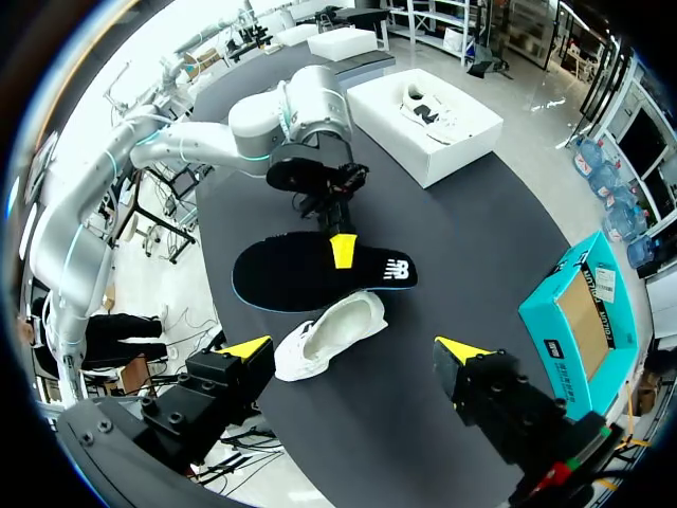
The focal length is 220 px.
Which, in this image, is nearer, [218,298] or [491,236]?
[491,236]

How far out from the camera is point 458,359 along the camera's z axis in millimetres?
85

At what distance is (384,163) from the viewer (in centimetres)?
59.6

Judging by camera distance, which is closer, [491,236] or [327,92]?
[327,92]

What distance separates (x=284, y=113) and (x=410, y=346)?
1.647 ft

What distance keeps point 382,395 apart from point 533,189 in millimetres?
1809

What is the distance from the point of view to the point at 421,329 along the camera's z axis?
1.487 feet

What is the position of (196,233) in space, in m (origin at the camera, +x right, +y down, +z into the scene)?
(-1.471, -0.252, 1.678)

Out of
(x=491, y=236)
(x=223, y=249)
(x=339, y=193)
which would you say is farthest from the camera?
(x=223, y=249)

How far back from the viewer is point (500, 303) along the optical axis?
434mm

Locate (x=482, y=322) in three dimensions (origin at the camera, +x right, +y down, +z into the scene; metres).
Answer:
(0.292, 0.141, 0.431)

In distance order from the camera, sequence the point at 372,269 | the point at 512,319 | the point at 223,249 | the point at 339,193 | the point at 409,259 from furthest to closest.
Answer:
1. the point at 223,249
2. the point at 512,319
3. the point at 409,259
4. the point at 372,269
5. the point at 339,193

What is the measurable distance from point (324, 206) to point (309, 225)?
1.006ft

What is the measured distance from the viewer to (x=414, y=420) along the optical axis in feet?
1.28

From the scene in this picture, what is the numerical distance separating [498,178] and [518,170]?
1.31m

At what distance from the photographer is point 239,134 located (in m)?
0.27

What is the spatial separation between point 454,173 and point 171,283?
7.640 ft

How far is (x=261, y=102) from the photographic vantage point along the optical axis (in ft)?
0.86

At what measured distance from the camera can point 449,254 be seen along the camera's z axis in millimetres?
491

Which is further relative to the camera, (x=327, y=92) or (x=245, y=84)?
(x=245, y=84)

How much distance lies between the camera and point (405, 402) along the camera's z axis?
0.41 metres

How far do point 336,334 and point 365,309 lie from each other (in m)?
0.07

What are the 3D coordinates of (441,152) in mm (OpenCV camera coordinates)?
(196, -242, 431)
